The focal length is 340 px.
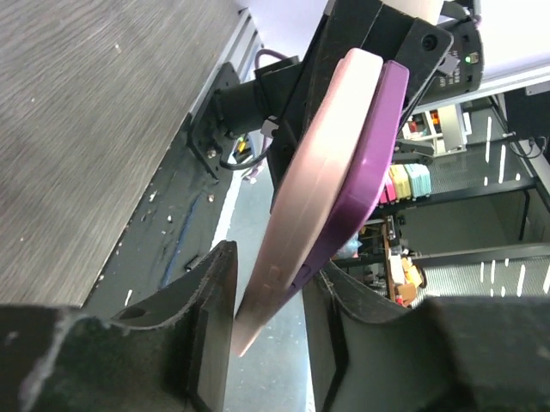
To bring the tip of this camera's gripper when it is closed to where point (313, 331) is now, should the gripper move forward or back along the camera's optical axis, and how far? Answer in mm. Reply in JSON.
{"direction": "back", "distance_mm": 46}

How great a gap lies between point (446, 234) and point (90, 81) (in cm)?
472.9

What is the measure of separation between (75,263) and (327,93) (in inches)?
8.47

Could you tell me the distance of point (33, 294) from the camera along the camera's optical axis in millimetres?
200

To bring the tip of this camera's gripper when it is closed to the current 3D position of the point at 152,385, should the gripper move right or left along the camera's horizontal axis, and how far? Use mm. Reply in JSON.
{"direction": "left", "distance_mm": 16}

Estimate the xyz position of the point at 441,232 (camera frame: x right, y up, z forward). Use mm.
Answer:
(2151, -317, 4365)

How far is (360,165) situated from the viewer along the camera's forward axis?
73 millimetres

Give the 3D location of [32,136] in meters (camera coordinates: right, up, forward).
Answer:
(-0.157, 0.046, 0.215)

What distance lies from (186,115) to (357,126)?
34.2cm

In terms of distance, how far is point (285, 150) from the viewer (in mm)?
208

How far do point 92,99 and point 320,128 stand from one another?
252 millimetres

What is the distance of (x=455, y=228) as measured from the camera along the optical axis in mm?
4332

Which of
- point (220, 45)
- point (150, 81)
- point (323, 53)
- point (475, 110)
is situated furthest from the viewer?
point (475, 110)

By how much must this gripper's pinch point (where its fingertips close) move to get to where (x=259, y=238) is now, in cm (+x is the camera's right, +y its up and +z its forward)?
(-2.1, -2.8, 36.2)

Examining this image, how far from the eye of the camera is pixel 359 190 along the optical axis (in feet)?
0.238

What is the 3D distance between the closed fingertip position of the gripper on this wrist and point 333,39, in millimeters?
110

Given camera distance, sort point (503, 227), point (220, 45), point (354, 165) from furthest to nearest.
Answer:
1. point (503, 227)
2. point (220, 45)
3. point (354, 165)

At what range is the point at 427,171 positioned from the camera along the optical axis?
420.3 cm

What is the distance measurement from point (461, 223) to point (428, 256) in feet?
1.970

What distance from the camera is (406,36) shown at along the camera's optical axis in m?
0.168

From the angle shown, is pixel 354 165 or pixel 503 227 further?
pixel 503 227

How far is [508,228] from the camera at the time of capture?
422.0cm

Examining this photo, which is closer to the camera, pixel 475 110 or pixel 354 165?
pixel 354 165

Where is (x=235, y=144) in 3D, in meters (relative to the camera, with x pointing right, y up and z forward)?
(-0.059, 0.094, 0.500)

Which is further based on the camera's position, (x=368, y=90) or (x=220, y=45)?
(x=220, y=45)

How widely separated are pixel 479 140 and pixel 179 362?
5589mm

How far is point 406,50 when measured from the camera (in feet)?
0.552
